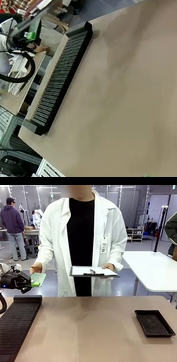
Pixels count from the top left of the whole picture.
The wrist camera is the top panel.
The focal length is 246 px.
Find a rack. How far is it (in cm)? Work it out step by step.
Pixel: (60, 77)
Opposite edges: (34, 132), (85, 22)
Size in the image = √((85 - 34)² + (132 - 22)²) = 121 px
Actual size ≈ 47.3 cm
Distance from the camera = focal length × actual size / size in the image = 246 × 47.3 / 121 = 96.2 cm
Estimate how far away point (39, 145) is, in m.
0.927
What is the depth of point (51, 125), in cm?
91.1
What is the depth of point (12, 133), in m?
2.163
